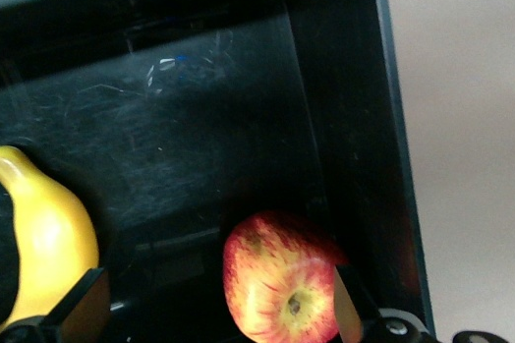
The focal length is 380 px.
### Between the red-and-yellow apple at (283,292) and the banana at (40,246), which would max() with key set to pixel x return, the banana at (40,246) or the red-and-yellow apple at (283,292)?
The red-and-yellow apple

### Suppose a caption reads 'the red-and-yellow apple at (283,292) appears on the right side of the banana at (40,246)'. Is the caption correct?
Yes

